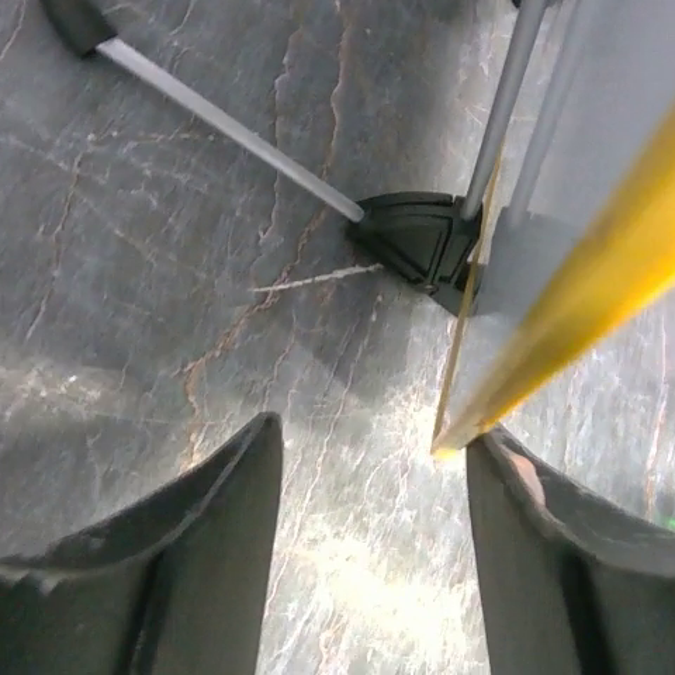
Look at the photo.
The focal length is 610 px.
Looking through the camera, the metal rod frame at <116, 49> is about 0.145 m away.
